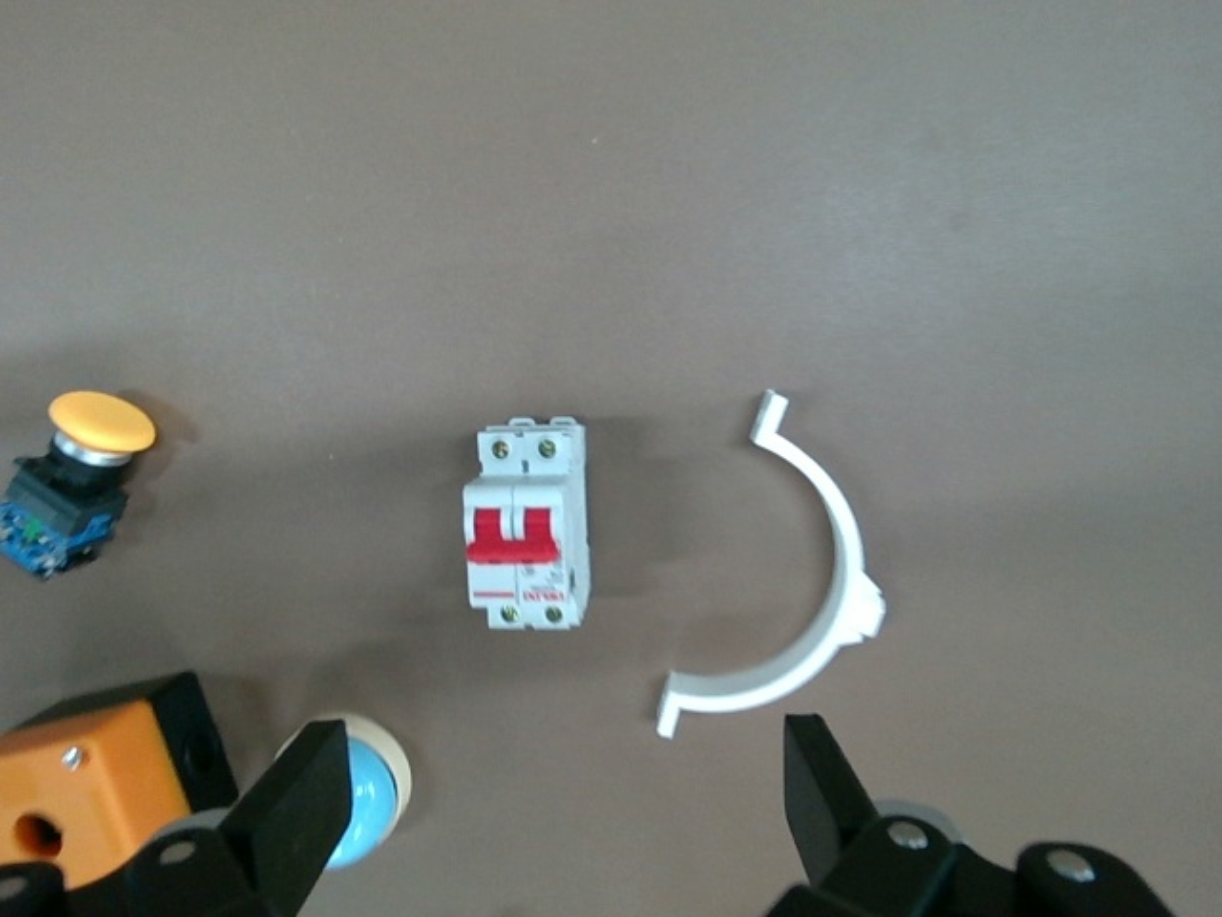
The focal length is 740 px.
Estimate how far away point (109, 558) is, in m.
0.346
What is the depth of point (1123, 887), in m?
0.091
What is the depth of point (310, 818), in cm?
13.0
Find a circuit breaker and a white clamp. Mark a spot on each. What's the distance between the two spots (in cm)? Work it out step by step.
Circuit breaker: pixel (524, 507), depth ≈ 25.9 cm
White clamp: pixel (850, 616), depth ≈ 30.0 cm
Offset in the image plane ≈ 13.6 cm
Depth offset = 30.0 - 25.9 = 4.1 cm
Distance = √(offset in the image plane² + depth offset²) = √(13.6² + 4.1²) = 14.2 cm
